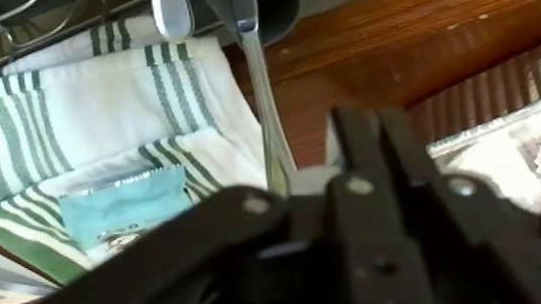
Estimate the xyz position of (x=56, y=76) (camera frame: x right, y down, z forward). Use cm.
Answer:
(-15.0, -5.3, 50.7)

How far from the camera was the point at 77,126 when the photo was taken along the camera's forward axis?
1.680ft

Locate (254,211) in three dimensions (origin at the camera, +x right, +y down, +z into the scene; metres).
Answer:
(-0.003, 0.009, 0.119)

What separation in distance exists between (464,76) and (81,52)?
0.856ft

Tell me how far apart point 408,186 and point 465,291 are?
2.7 centimetres

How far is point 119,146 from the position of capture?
506 mm

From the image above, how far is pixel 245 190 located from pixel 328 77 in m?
0.368

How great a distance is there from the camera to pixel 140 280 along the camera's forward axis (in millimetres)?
102

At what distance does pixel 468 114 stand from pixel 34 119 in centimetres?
29.6

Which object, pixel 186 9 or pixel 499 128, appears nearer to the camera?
pixel 186 9

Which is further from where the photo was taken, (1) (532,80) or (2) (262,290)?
(1) (532,80)

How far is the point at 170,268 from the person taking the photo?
0.105 meters

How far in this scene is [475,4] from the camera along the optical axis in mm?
448

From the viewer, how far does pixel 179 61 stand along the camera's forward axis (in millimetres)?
477

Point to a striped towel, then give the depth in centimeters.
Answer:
[106, 96], 50.0 centimeters

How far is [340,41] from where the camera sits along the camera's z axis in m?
0.472

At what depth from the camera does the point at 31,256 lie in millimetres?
617

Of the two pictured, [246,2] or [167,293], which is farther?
[246,2]
